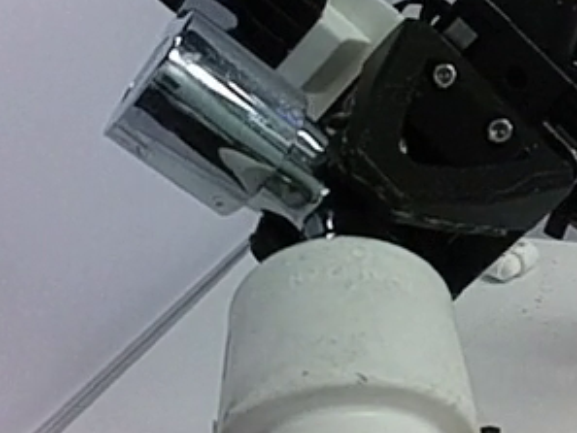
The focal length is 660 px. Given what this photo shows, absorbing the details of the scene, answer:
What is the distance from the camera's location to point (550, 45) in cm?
24.1

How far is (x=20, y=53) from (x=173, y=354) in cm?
38.4

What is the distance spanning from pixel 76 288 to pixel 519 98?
2.153 feet

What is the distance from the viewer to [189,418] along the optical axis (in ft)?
2.210

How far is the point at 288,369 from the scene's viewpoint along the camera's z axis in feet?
0.272

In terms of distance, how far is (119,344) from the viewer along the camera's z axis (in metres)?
0.814

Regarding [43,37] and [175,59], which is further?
[43,37]

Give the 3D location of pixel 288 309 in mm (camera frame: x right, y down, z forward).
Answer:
(0, 13, 93)

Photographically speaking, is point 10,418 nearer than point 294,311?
No

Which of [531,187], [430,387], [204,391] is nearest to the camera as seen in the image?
[430,387]

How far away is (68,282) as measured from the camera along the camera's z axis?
0.737 metres

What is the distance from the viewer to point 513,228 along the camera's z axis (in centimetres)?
15.2

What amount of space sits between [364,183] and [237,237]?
0.888m

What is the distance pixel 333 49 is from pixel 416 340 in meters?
0.135

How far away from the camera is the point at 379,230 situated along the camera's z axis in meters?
0.128

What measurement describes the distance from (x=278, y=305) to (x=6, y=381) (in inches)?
26.54

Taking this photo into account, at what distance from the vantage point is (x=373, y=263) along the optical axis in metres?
0.099

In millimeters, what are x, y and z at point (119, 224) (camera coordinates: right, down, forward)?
(-207, 12, 798)

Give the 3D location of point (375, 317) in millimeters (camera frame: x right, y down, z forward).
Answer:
(12, 14, 88)

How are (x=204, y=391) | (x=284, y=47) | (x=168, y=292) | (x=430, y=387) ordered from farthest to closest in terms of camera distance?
1. (x=168, y=292)
2. (x=204, y=391)
3. (x=284, y=47)
4. (x=430, y=387)

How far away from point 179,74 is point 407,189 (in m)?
0.048

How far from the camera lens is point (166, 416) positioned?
68.2 centimetres
